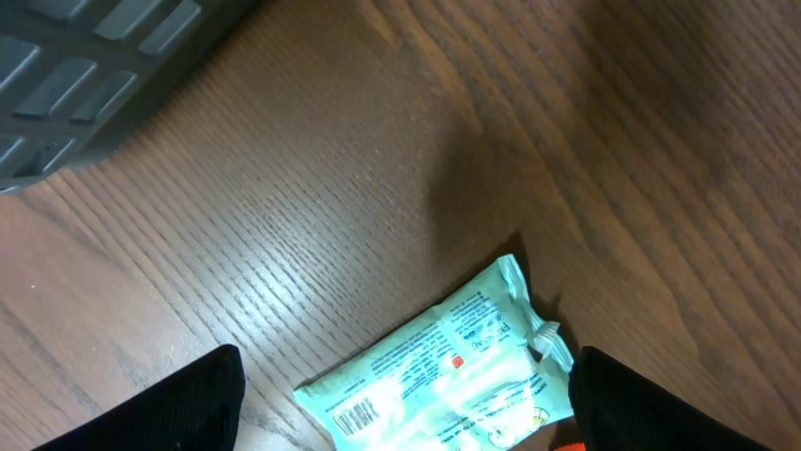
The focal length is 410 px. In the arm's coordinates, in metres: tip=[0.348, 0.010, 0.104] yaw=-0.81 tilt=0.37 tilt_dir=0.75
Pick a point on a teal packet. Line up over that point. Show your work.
Teal packet: pixel (448, 388)
Where the gripper would land: (401, 272)
Gap right in the picture: about 0.023 m
Gap up in the picture: about -0.053 m
Picture right, in the arm's axes = (cos(yaw), sin(yaw)) = (cos(-0.81), sin(-0.81)) = (0.689, -0.724)
Picture up, in the arm's axes = (-sin(yaw), cos(yaw)) = (0.724, 0.689)
Move = gap right * picture right + gap up * picture up = 0.023 * (0.689, -0.724) + (-0.053) * (0.724, 0.689) = (-0.023, -0.053) m
Goal = tip + move = (0.348, 0.010) + (-0.023, -0.053) = (0.325, -0.043) m
Length of the move = sqrt((-0.023)^2 + (-0.053)^2) = 0.058 m
Lined up before moving (within 0.02 m)? 0.058 >= 0.02, so no
